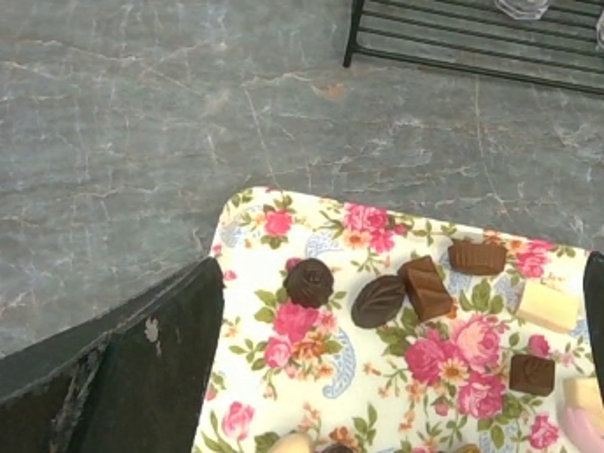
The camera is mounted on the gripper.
### Estimate depth: point (192, 385). Measure in millimetres. Roughly is fine. Just the number.
133

### Estimate depth: point (327, 146). Measure in millimetres. Roughly is fine. Just the number.
454

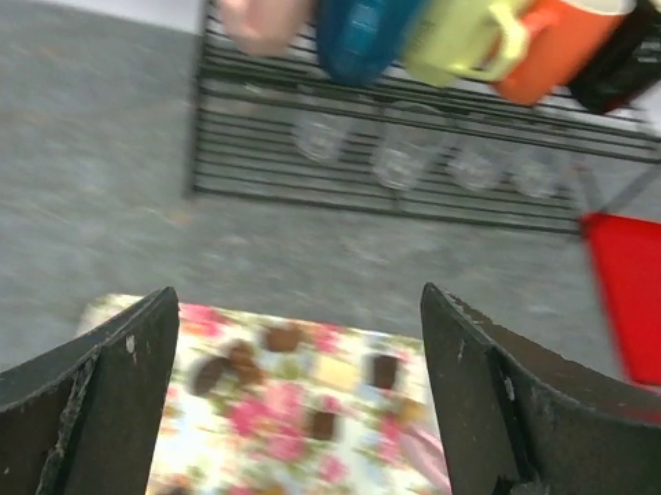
### Estimate depth: point (235, 140). Measure in millimetres. Roughly is fine. Just the number.
561

### Estimate depth: point (13, 262). Measure in millimetres. Roughly is fine. Just the number.
437

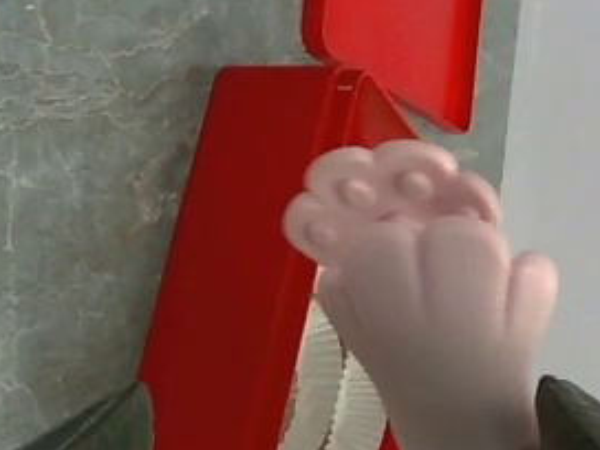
### Estimate depth: point (129, 40). Measure in millimetres. Roughly is fine. Just the number.
318

### Estimate depth: point (345, 170). Measure in millimetres. Roughly is fine. Just the number.
118

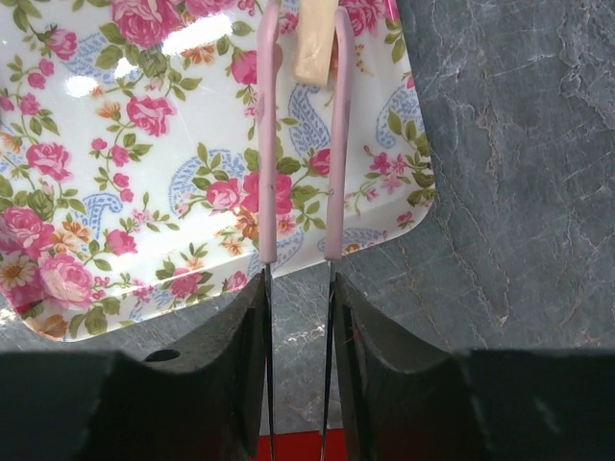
### Estimate depth: point (413, 147). Measure in millimetres. Roughly is fine. Just the number.
171

### Estimate depth: point (113, 303). Measure in millimetres. Roughly is fine. Just the number.
197

